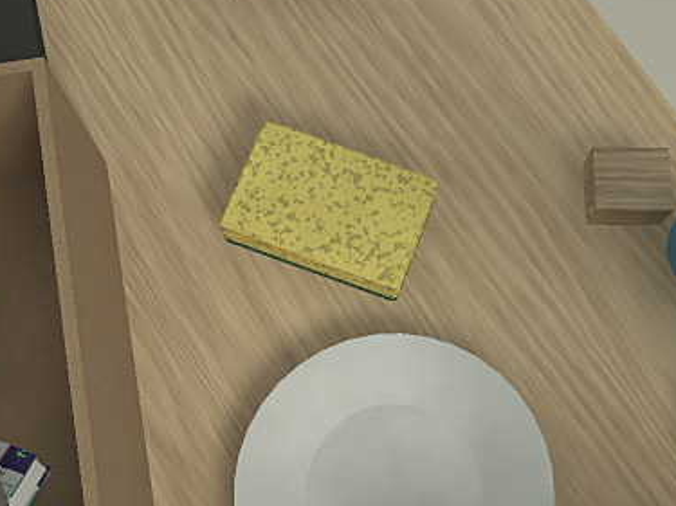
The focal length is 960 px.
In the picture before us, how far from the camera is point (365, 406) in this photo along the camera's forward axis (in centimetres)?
52.4

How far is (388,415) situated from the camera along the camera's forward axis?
1.717ft

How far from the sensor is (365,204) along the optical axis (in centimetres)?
53.6

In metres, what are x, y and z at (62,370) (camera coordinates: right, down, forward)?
(-0.150, 0.064, 0.535)

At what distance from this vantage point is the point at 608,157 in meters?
0.547

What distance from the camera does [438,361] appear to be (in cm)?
52.2

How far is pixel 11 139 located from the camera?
519 mm

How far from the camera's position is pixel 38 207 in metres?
0.565

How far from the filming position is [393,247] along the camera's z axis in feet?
1.731

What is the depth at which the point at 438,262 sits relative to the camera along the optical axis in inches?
21.86
